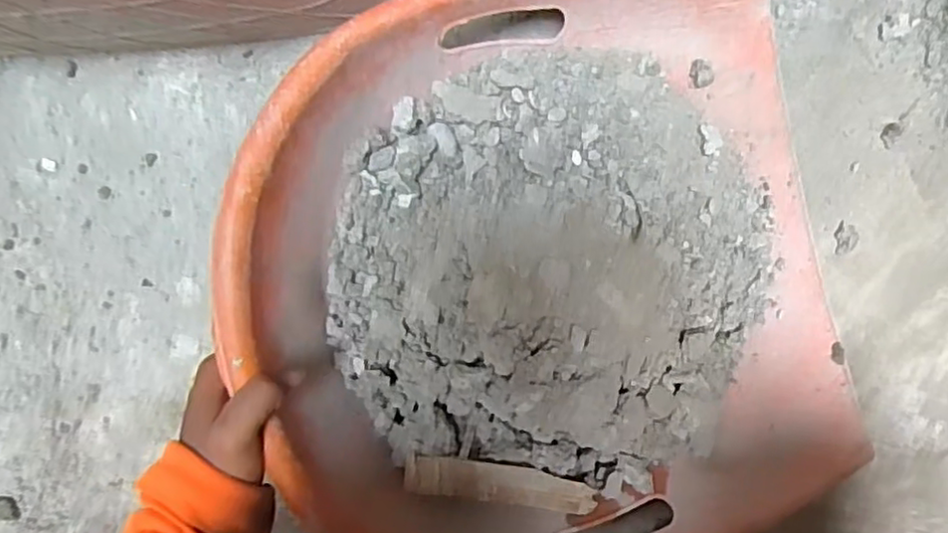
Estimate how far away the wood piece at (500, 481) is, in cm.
47.6
